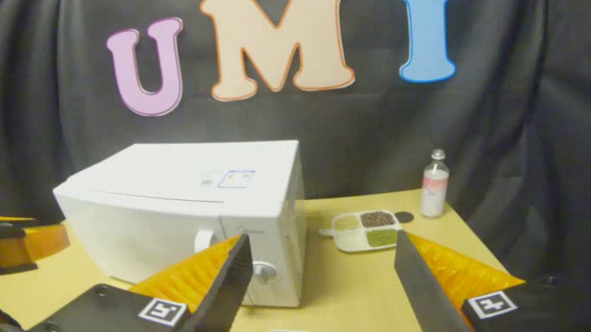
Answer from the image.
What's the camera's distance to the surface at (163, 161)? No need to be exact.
That's 0.52 m.
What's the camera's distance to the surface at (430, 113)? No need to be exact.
That's 0.66 m.
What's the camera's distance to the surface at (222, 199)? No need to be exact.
That's 0.36 m.
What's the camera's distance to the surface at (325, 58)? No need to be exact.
That's 0.62 m.
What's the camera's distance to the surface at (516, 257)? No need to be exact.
That's 0.71 m.
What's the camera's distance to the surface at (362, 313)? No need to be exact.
That's 0.40 m.
